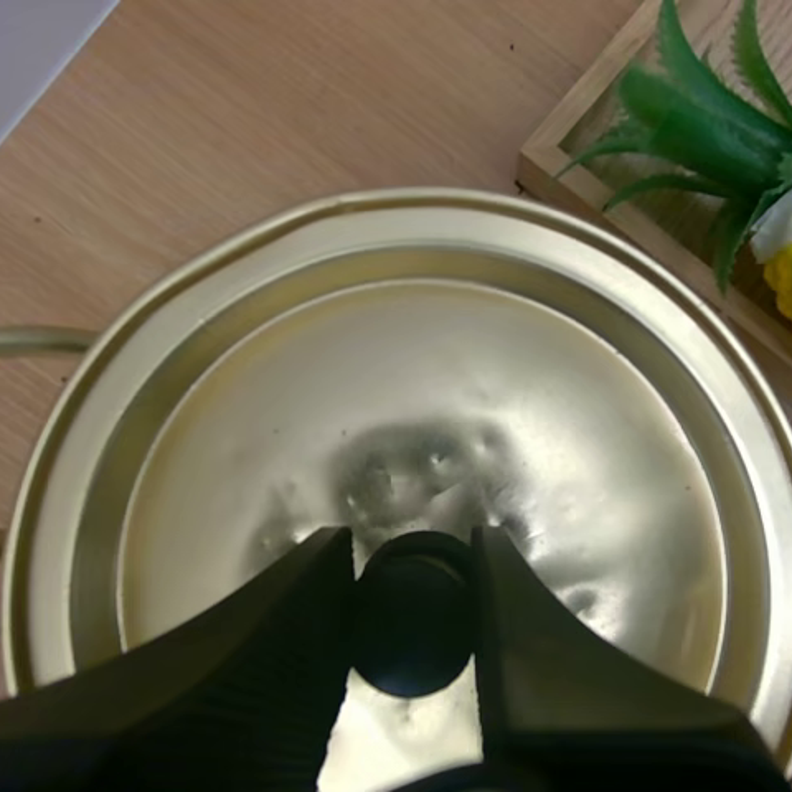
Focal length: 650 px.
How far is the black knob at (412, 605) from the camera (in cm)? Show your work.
Real size ≈ 3.1 cm
Opposite edges: (412, 533), (412, 698)
Size in the image = 698 − 533 = 165 px
Depth = focal length × real size / size in the image = 650 × 3.1 / 165 = 12.2 cm
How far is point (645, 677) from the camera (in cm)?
6.9
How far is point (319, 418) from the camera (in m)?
0.14
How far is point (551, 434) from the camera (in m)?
0.14
